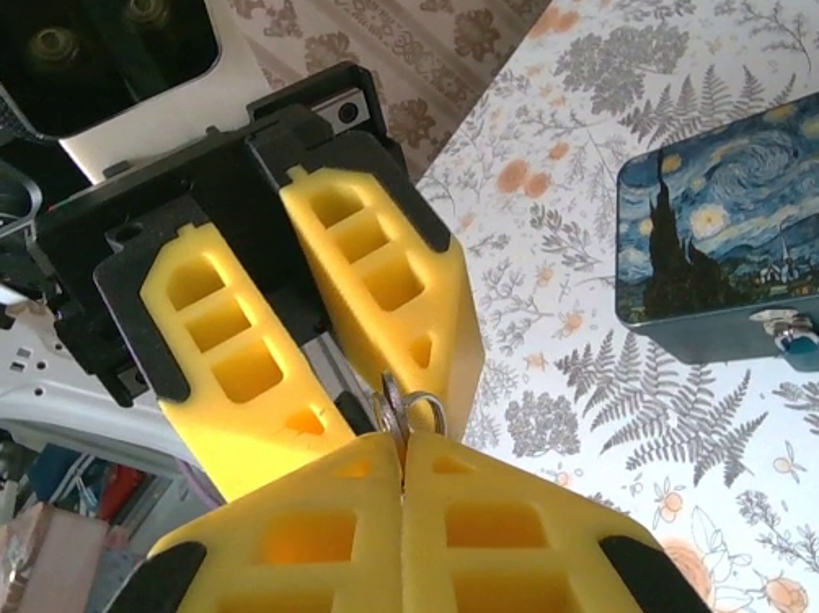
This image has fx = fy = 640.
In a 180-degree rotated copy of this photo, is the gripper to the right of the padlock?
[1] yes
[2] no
[1]
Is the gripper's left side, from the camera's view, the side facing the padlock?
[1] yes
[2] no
[2]
